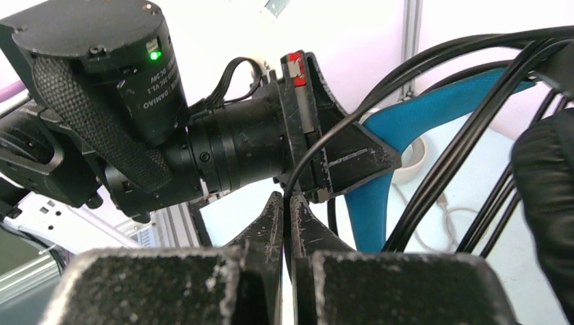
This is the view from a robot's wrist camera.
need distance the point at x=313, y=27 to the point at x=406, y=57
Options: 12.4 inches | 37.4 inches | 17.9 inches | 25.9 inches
12.4 inches
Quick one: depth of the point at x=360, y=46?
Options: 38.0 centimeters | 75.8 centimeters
75.8 centimeters
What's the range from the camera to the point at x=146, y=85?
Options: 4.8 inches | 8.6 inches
4.8 inches
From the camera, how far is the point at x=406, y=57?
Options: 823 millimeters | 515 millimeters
823 millimeters
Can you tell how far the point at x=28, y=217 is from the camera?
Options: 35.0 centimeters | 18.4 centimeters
35.0 centimeters
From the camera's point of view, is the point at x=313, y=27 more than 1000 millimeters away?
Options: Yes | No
No
